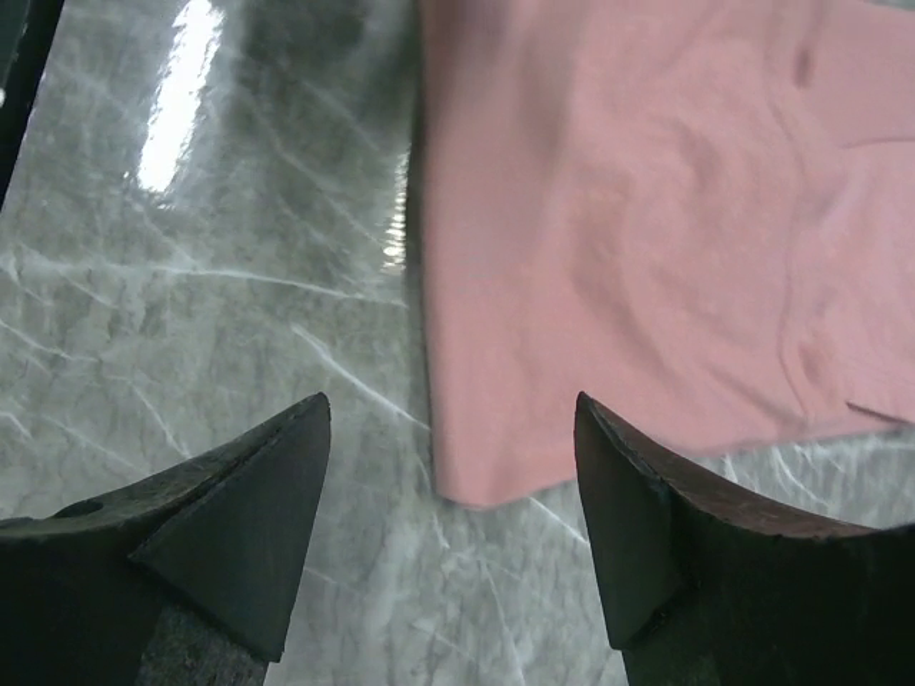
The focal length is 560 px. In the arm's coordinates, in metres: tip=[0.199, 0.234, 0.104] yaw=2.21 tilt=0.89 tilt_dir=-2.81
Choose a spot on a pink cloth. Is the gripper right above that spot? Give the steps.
Pink cloth: at (668, 196)
Where the gripper would land: (379, 375)
Offset right in the image ≈ 0.130 m
Offset up in the image ≈ 0.081 m
Image right, in the arm's axes = (cos(yaw), sin(yaw)) = (cos(2.21), sin(2.21)) = (-0.597, 0.803)
Image up, in the arm's axes = (-sin(yaw), cos(yaw)) = (-0.803, -0.597)
Move = offset right × image right + offset up × image up = 0.130 × (-0.597, 0.803) + 0.081 × (-0.803, -0.597) = (-0.143, 0.056) m
New position = tip + move = (0.199, 0.234) + (-0.143, 0.056) = (0.056, 0.290) m
Length of the move = √((-0.143)² + 0.056²) = 0.154 m
Lined up (within 0.02 m)? 0.154 ≥ 0.02, so no
